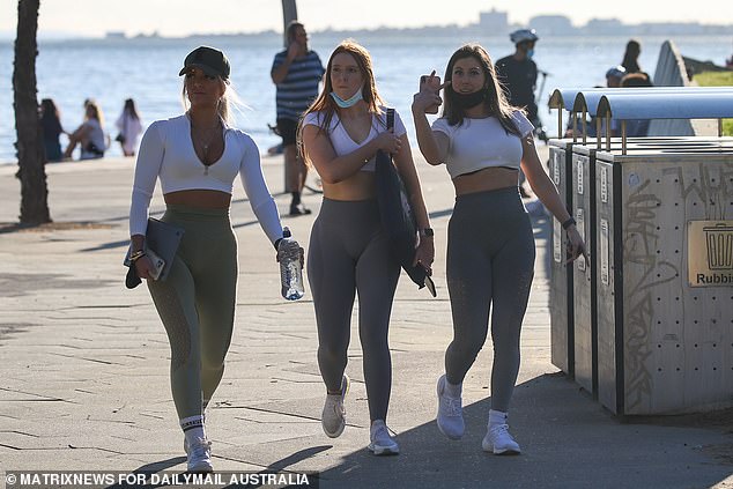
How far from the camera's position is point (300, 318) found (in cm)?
1863

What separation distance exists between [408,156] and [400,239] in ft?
1.86

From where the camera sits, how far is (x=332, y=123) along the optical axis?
12307 mm

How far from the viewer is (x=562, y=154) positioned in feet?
48.5

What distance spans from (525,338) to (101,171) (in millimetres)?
24050

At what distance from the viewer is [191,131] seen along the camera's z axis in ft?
39.2

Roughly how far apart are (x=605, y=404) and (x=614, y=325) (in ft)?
1.93

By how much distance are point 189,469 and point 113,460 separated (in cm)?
59

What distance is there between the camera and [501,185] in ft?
40.5

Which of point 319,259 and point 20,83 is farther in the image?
point 20,83

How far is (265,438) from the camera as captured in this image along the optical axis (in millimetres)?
12651

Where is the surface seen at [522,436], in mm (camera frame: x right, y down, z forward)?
(667, 823, 12672)

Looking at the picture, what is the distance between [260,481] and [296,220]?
16.7m

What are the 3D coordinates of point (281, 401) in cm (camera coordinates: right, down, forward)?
(-41, 75, 1412)

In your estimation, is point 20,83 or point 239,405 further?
point 20,83

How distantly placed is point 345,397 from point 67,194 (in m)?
21.5

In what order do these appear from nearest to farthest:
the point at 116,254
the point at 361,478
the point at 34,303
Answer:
the point at 361,478
the point at 34,303
the point at 116,254

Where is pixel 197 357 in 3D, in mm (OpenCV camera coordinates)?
(-672, 449, 11719)

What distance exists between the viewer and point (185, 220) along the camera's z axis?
1178cm

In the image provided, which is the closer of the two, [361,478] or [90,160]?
[361,478]

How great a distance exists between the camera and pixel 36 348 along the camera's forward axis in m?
16.7

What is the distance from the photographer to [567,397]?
14.2m

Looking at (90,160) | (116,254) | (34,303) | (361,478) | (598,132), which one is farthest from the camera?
(90,160)
